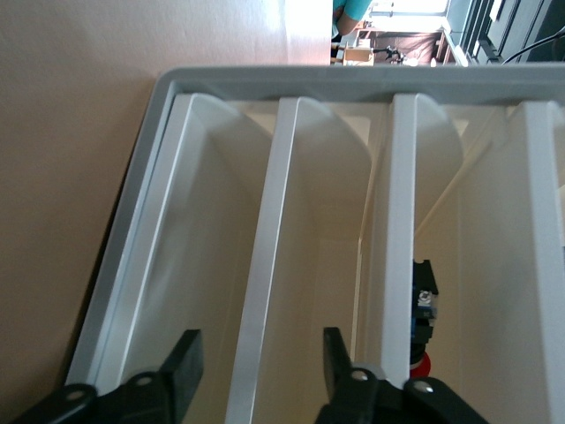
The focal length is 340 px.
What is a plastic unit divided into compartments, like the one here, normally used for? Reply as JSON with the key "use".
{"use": "storing and sorting items"}
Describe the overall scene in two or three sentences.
The camera looks down into a light-coloured plastic unit split into deep, narrow compartments by upright panels, with a grey rim around it. Two black gripper fingers reach in from the bottom edge, and a small black item with a bit of red sits in one compartment on the right. A plain, brownish surface fills the left side, and part of a person in teal and some room clutter show at the top.
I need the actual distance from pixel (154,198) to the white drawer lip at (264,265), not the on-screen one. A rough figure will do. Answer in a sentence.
I'd say 75 mm.
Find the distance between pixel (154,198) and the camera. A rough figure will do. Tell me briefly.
About 193 mm.
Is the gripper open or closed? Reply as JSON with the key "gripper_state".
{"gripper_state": "open"}
